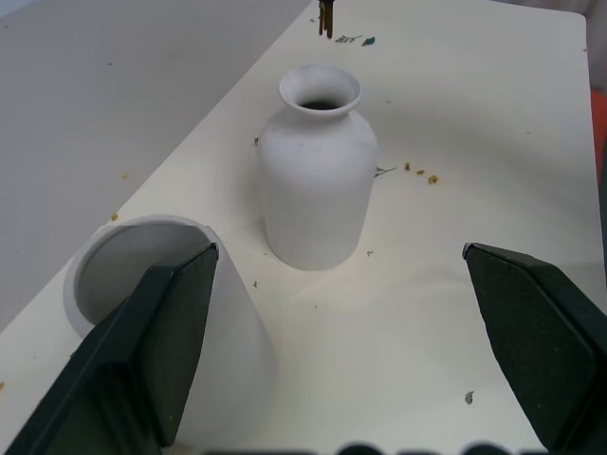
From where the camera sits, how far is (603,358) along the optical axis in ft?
0.190

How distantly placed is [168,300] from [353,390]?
0.196 metres

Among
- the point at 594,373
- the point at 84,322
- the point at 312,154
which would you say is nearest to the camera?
the point at 594,373

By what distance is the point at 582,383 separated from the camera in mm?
61

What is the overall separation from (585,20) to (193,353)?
0.736m

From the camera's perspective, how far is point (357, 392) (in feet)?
0.770

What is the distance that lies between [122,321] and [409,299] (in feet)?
0.779

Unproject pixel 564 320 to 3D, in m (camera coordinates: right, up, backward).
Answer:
(0.046, -0.016, -0.065)

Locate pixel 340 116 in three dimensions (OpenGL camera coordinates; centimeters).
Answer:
(2.0, 6.1, -20.3)

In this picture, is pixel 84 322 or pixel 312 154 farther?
pixel 312 154

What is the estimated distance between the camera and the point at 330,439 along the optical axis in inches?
8.63

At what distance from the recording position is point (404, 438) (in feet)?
0.716

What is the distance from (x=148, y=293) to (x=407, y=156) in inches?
13.13

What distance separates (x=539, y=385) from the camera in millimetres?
72

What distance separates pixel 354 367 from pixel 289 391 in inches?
1.76

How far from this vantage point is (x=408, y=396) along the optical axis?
0.762ft

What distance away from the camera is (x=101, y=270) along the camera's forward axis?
0.139 metres

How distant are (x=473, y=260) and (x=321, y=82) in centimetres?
15.7

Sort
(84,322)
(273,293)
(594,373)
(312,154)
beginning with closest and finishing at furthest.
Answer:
(594,373) → (84,322) → (312,154) → (273,293)

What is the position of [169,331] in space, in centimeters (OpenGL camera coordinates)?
(-2.5, -2.0, -7.1)

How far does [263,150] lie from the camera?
0.222m

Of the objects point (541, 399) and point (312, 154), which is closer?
point (541, 399)
